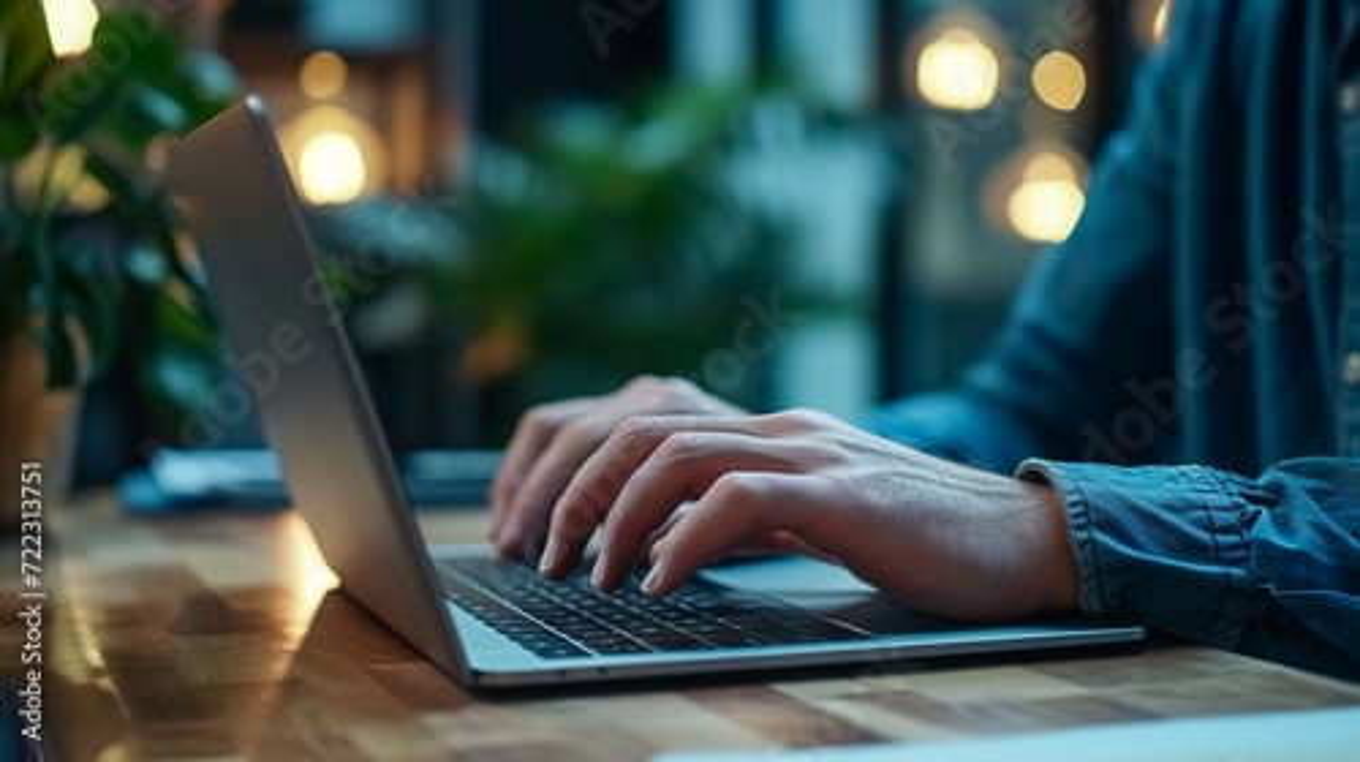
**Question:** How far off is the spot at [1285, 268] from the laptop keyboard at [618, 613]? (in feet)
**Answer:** 1.7 feet

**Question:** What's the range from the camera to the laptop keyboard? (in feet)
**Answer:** 3.2 feet

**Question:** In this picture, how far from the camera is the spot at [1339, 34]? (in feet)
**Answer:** 4.4 feet

